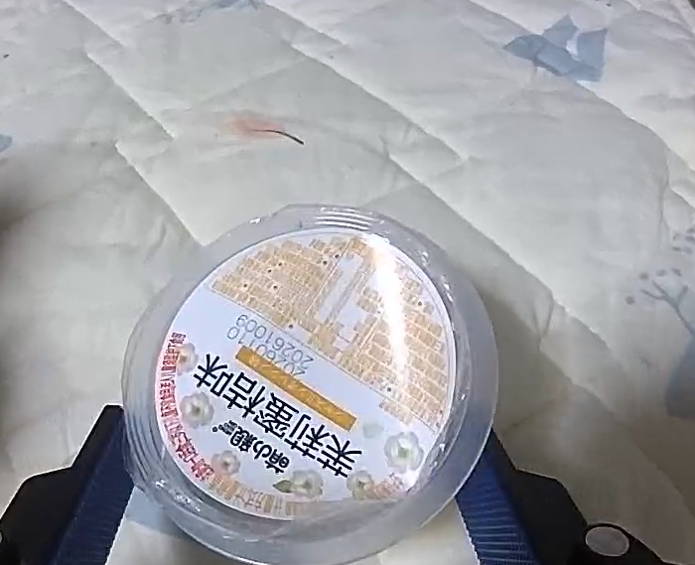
### How far back from the lens is the spot at [395, 553]?
1: 0.119 m
2: 0.169 m
1: 0.119 m

### If I'm looking through this camera, how far away is the spot at [40, 36]?
1: 0.258 m
2: 0.148 m
1: 0.258 m

### So how far away from us is the spot at [72, 249] in this picture?
1: 0.174 m
2: 0.363 m
1: 0.174 m

### does the spot at [502, 412] sit further than 0.24 m away from the lens
1: No
2: Yes
1: No

